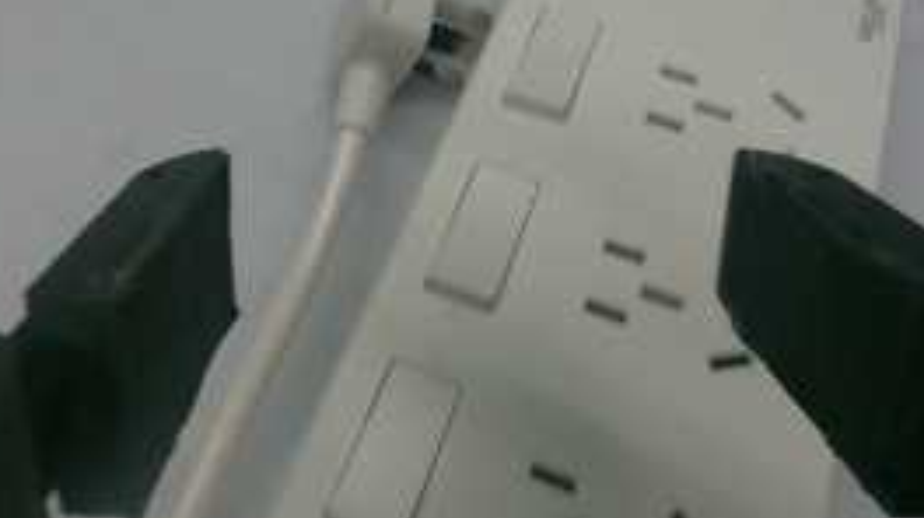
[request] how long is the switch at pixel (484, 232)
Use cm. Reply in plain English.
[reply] I'd put the switch at pixel (484, 232) at 2.6 centimeters.
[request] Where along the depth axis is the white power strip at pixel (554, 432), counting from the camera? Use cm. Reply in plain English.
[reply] Maybe 13.0 centimeters.
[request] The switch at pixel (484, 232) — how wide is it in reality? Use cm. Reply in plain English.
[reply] Somewhere near 1.3 centimeters.
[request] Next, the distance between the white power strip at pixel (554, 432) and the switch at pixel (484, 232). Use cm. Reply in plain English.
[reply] Best guess: 3.8 centimeters.
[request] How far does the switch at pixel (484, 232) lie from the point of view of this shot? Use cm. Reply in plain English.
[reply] I'd say 14.8 centimeters.
